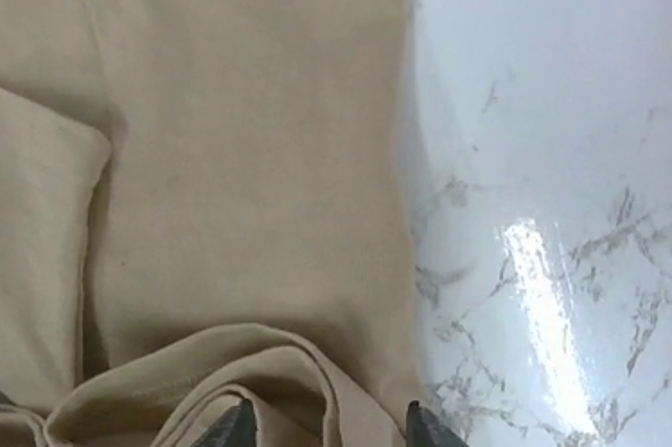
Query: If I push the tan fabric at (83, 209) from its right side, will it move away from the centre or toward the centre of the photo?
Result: away from the centre
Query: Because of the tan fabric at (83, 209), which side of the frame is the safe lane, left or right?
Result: right
